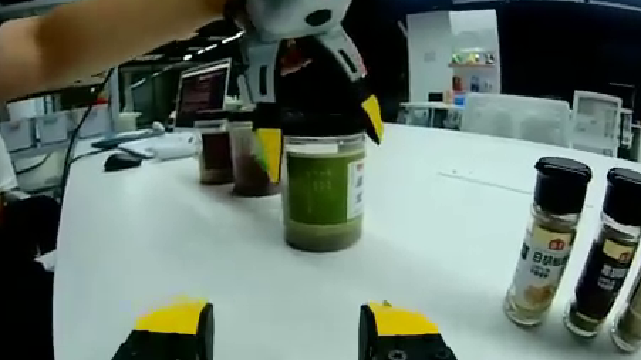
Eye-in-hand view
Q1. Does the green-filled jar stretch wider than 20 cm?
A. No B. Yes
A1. A

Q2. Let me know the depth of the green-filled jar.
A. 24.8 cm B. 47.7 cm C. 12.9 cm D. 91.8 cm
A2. A

